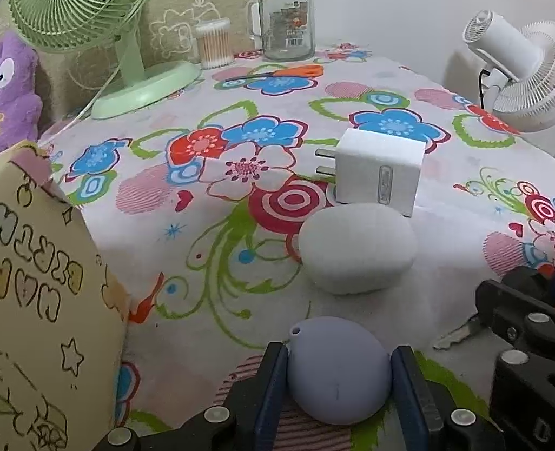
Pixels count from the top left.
Q: How far is the surface at (391, 216) away from the surface at (192, 344)?
A: Around 0.109 meters, point to point.
Q: How far is the surface at (430, 64) away from the surface at (215, 103)?
A: Around 0.561 meters, point to point.
Q: How far is the surface at (528, 177) away from the surface at (185, 317)?
A: Around 0.245 meters, point to point.
Q: Which of the surface at (430, 64) and the surface at (215, 103) is the camera farther from?
A: The surface at (430, 64).
Q: How far off is the surface at (192, 344) from whoever took this picture?
A: Its depth is about 0.136 meters.
Q: What's the camera's distance to the surface at (185, 317)?
A: Somewhere near 0.148 meters.
Q: How far is the surface at (528, 177) from me, looking through this camera?
A: It's roughly 0.194 meters from the lens.
Q: Can you tell how far the surface at (435, 85) is from the camera?
A: Depth: 0.339 meters.
